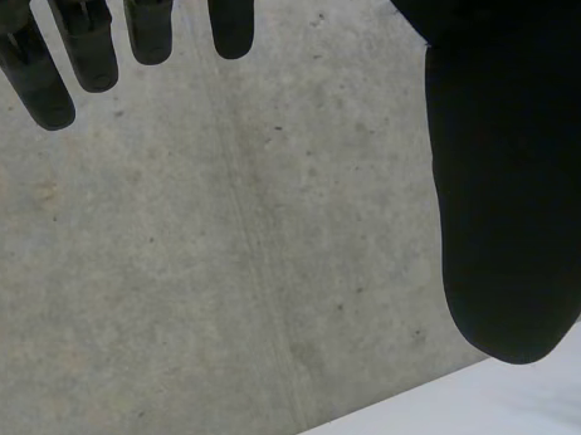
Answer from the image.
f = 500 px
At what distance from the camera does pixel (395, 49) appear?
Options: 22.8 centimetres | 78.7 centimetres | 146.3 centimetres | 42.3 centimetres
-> 78.7 centimetres
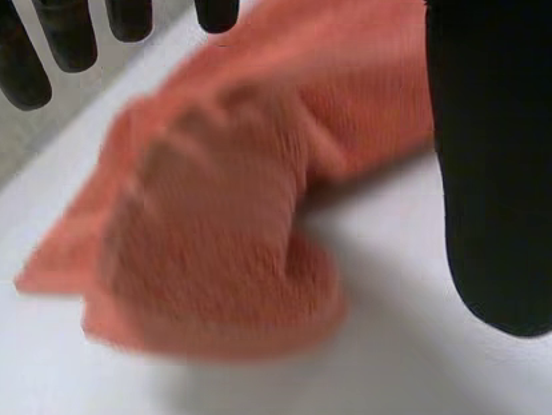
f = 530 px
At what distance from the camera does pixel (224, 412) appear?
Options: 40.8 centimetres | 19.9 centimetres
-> 19.9 centimetres
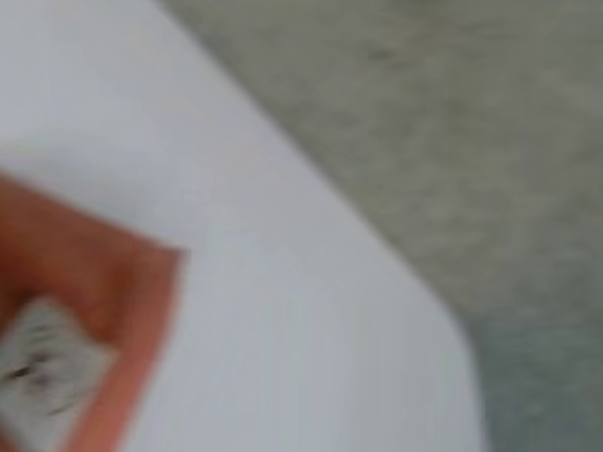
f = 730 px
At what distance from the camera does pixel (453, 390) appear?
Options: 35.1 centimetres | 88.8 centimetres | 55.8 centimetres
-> 55.8 centimetres
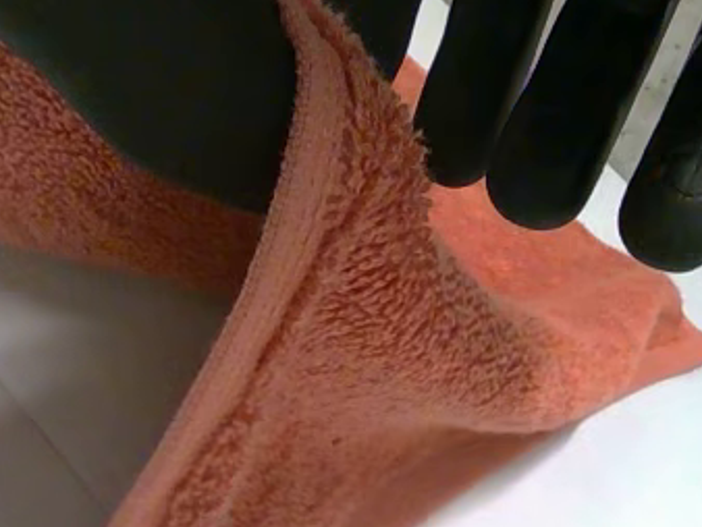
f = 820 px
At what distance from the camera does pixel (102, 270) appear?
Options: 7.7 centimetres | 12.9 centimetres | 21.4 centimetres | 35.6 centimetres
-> 21.4 centimetres
